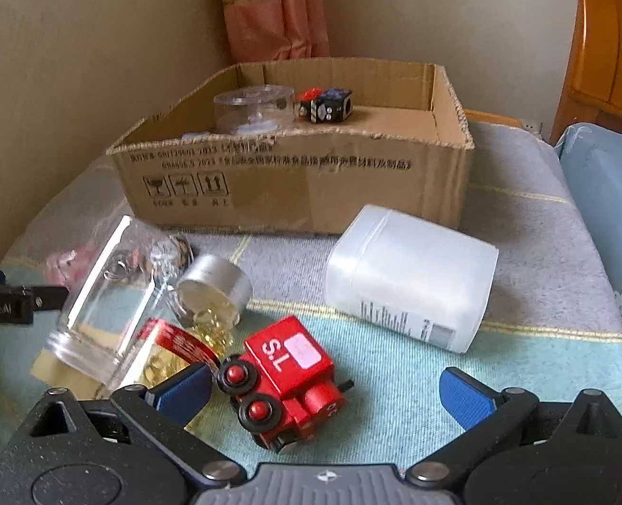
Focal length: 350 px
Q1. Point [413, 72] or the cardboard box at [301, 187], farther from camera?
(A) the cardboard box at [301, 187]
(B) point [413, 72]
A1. (B) point [413, 72]

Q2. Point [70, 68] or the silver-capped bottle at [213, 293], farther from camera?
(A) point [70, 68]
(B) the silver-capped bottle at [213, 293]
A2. (A) point [70, 68]

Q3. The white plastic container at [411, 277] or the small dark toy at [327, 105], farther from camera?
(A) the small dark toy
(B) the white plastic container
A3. (A) the small dark toy

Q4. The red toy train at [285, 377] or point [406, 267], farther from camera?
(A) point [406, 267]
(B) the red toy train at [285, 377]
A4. (A) point [406, 267]

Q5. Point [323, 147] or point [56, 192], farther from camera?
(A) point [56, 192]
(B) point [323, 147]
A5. (A) point [56, 192]

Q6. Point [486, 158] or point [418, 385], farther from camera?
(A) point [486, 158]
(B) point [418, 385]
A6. (A) point [486, 158]

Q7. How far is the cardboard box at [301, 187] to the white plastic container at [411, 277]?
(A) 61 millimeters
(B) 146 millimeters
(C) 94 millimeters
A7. (C) 94 millimeters

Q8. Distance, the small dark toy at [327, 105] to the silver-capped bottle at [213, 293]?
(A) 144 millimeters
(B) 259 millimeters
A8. (B) 259 millimeters

